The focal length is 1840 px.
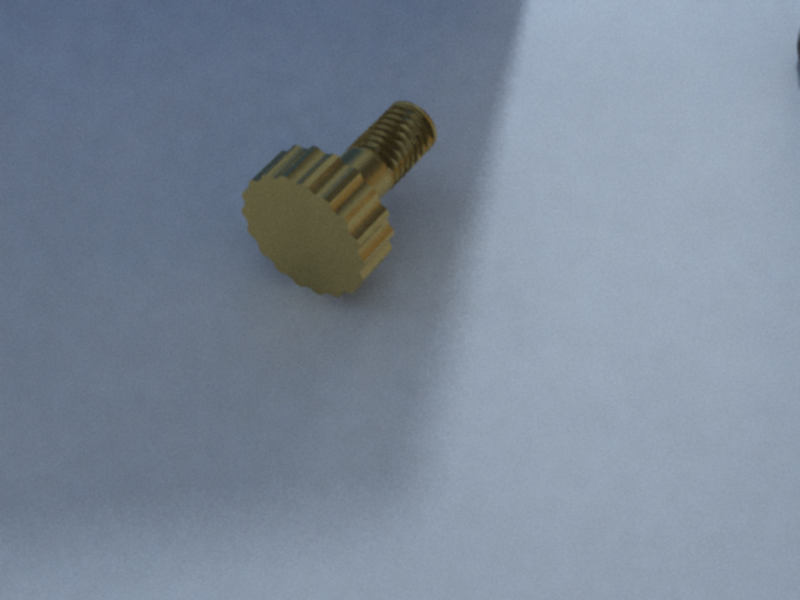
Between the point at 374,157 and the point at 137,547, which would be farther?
the point at 374,157

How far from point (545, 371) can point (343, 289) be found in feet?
0.183

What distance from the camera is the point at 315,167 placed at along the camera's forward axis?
0.457 meters

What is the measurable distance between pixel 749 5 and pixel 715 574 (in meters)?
0.210

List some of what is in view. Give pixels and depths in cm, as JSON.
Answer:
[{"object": "bolt", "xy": [335, 202], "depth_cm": 45.2}]

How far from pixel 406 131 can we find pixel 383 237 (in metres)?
0.037

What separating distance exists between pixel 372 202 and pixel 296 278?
3.4 centimetres

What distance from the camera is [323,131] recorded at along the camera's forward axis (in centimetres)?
52.3

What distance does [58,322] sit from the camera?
18.65 inches

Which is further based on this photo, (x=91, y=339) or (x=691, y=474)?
(x=91, y=339)

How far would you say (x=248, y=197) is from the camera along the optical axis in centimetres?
46.8

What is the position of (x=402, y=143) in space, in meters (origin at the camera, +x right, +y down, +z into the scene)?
(0.001, -0.041, 0.481)

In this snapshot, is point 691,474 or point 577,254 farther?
point 577,254

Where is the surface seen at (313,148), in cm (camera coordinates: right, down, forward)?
(-2.2, -3.8, 46.1)

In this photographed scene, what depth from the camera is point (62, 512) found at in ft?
1.416

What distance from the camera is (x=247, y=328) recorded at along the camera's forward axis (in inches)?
18.53

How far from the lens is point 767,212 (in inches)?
19.52

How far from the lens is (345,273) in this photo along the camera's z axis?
0.465m
